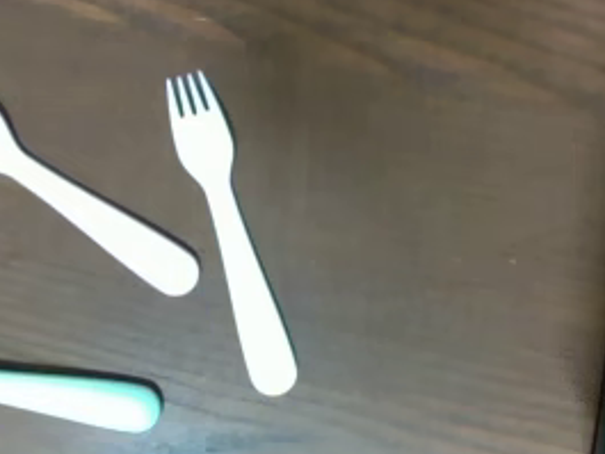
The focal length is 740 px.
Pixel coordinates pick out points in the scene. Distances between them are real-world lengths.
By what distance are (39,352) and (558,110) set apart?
280mm

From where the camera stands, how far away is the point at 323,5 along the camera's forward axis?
37.0 centimetres

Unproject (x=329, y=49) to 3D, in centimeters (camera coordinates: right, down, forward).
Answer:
(1.4, -8.8, 36.9)

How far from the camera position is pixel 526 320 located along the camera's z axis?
36.5 cm

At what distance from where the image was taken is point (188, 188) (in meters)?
0.361

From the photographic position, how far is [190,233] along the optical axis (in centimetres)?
35.9

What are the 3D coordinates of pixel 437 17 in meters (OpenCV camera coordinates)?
(0.068, -0.106, 0.372)

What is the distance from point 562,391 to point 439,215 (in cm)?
10.6

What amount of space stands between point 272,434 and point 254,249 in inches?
3.51

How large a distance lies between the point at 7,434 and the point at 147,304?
0.291ft

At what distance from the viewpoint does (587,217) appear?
1.211 feet

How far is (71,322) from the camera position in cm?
35.4

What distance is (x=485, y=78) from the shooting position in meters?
0.371

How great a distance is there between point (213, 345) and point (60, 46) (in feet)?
0.533

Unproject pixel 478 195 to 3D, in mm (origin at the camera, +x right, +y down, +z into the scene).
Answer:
(87, -16, 368)

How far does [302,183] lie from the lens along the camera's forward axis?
0.364 metres

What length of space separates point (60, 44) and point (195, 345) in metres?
0.160

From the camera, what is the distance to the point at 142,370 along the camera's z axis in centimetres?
35.4
